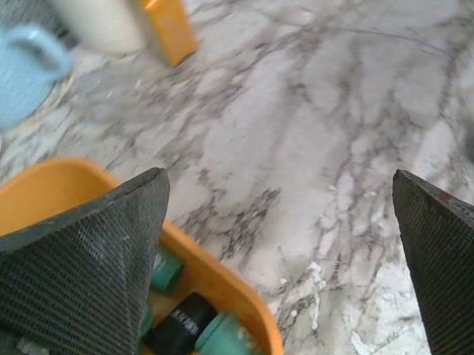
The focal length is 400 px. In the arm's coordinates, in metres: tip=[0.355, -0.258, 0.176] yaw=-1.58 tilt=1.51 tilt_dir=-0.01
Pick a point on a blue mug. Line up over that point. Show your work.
Blue mug: at (10, 68)
Where the gripper would land: (298, 290)
Gap right in the image: about -0.265 m
Gap up in the image: about 0.195 m
Image right, in the arm's axes = (cos(yaw), sin(yaw)) = (cos(-1.58), sin(-1.58)) = (-0.009, -1.000)
Image up, in the arm's axes = (-sin(yaw), cos(yaw)) = (1.000, -0.009)
Move = gap right * image right + gap up * image up = -0.265 * (-0.009, -1.000) + 0.195 * (1.000, -0.009) = (0.197, 0.263) m
Goal = tip + move = (0.355, -0.258) + (0.197, 0.263) = (0.552, 0.005) m
Length of the move = sqrt(0.197^2 + 0.263^2) = 0.329 m
Lined up already (within 0.02 m)? 0.329 >= 0.02, so no
